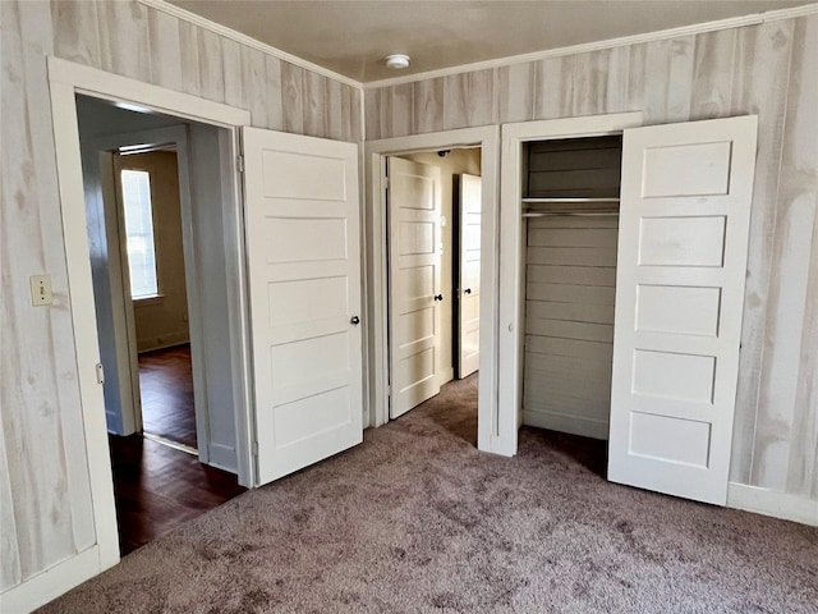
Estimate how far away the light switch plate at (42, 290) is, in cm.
211.3
